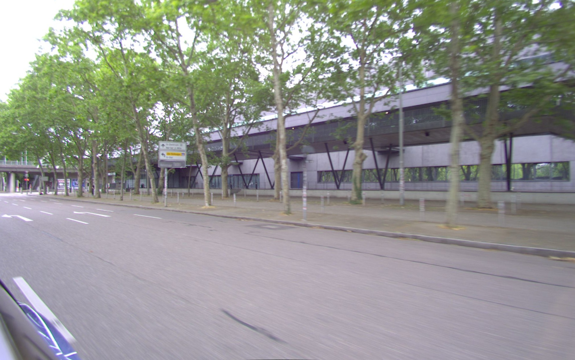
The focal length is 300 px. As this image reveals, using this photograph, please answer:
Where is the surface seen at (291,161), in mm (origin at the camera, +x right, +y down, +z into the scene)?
(1385, -2777, 48005)

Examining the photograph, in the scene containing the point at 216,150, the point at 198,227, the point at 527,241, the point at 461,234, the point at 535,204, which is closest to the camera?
the point at 527,241

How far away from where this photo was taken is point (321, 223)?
1195 centimetres

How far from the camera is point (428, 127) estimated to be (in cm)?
2299

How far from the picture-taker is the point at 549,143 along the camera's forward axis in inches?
1081

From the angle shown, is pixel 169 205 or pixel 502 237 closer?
pixel 502 237

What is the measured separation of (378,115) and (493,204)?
35.2 feet

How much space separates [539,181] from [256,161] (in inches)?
1522

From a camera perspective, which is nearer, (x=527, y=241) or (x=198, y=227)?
(x=527, y=241)

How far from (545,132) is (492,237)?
22131 millimetres

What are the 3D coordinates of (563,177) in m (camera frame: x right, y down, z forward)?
(25.22, -0.11, 26.91)

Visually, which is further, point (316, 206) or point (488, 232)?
point (316, 206)

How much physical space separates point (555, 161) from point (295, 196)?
952 inches

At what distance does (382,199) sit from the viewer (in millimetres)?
25200

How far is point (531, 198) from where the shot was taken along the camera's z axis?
18840 millimetres

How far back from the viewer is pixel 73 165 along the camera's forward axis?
221ft

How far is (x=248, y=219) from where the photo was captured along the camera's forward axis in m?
14.4

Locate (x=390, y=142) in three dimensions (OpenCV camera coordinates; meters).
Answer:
(10.71, -3.52, 29.94)

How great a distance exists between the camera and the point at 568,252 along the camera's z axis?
274 inches

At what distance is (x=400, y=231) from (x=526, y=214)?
8.10m

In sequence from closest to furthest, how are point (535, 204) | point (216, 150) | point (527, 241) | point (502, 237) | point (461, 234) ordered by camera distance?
1. point (527, 241)
2. point (502, 237)
3. point (461, 234)
4. point (535, 204)
5. point (216, 150)

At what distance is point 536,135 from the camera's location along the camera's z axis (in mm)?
28081

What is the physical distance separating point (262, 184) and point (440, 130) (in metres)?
33.7
